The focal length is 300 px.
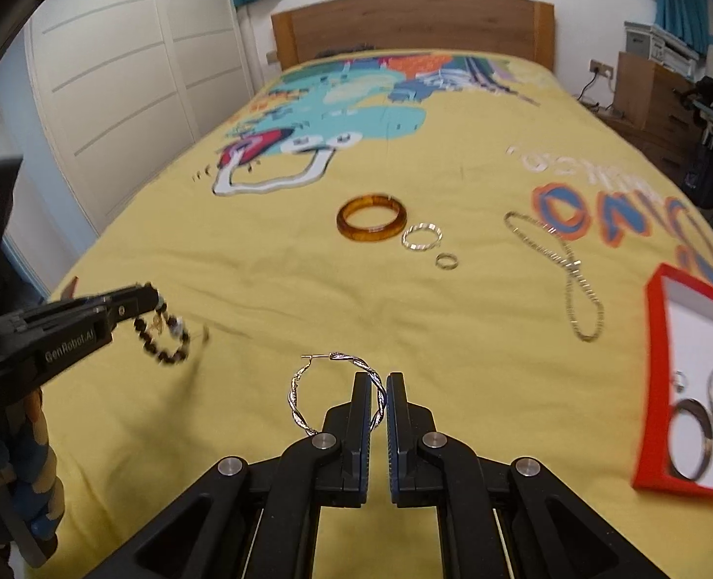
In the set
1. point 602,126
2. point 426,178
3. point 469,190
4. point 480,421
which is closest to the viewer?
point 480,421

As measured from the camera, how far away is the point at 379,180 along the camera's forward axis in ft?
1.242

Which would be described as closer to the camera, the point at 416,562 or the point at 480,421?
the point at 416,562

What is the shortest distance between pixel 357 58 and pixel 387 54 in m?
0.139

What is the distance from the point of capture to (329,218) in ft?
1.121

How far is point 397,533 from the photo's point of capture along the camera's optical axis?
0.134m

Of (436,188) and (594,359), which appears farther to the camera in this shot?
(436,188)

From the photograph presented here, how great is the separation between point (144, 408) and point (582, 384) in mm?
378

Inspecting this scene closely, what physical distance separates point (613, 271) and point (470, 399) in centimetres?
21.2

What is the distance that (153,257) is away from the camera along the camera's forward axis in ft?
1.263

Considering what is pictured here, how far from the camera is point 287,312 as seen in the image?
26.3 centimetres

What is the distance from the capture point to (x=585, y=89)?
1086 mm

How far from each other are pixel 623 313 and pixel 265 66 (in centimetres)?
217.6

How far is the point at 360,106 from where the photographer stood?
70.6cm

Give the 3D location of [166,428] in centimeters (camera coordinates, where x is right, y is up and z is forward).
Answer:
(-17.1, -11.9, 20.8)

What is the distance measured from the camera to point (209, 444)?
0.635 ft

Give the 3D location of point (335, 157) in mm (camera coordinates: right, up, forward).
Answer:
(-36, 209, 449)

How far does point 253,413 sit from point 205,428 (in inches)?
1.88

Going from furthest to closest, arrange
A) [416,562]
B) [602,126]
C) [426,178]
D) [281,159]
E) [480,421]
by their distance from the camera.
1. [602,126]
2. [281,159]
3. [426,178]
4. [480,421]
5. [416,562]

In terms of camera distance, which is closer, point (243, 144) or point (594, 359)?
point (594, 359)

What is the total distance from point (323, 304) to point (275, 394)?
88 millimetres

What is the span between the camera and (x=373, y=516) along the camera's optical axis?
14.4 centimetres

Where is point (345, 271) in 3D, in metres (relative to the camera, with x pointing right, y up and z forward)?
(-0.010, 0.017, 0.282)
